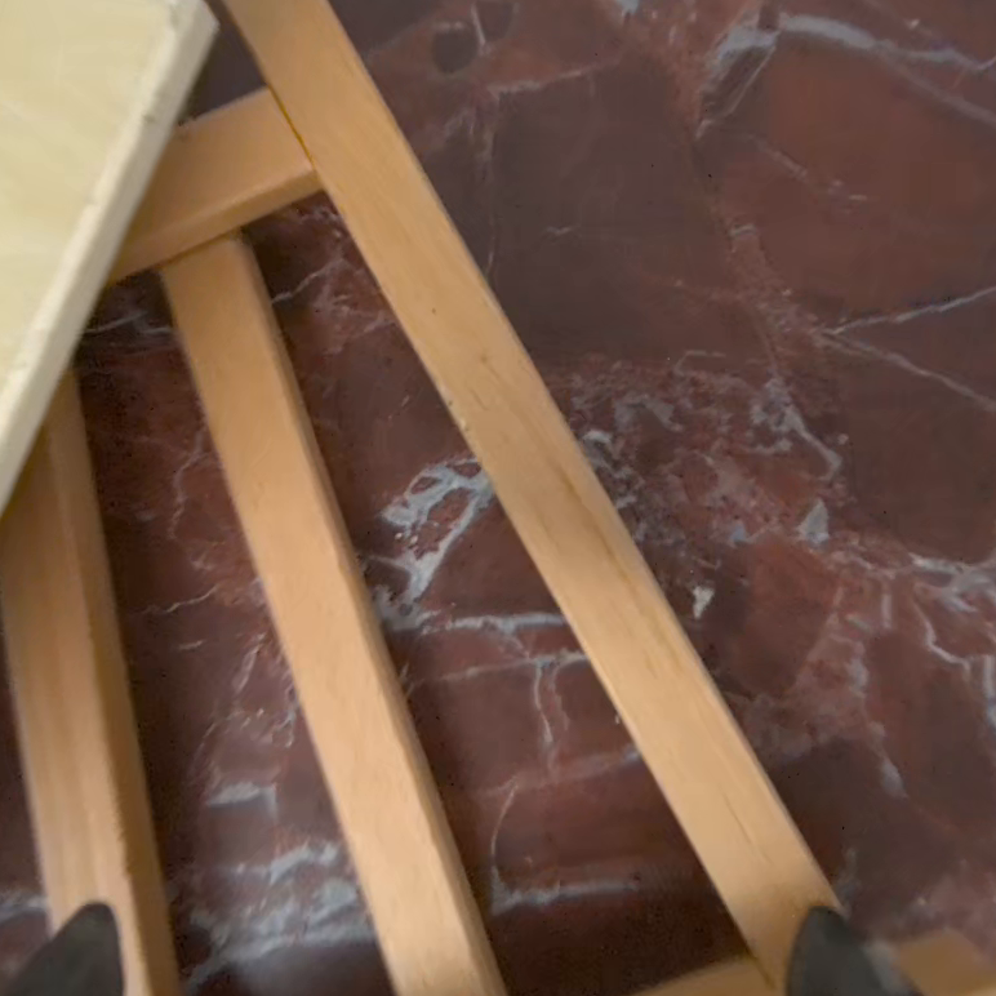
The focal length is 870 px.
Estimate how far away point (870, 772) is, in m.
0.187
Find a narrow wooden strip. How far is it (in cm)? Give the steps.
Pixel: (430, 933)
Edges: (290, 667), (380, 636)
Size in the image = √((380 - 290)² + (667 - 636)²) = 95 px
Real size ≈ 2.0 cm
Depth = focal length × real size / size in the image = 870 × 2.0 / 95 = 18.3 cm
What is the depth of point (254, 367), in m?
0.190
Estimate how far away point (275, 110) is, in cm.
17.8
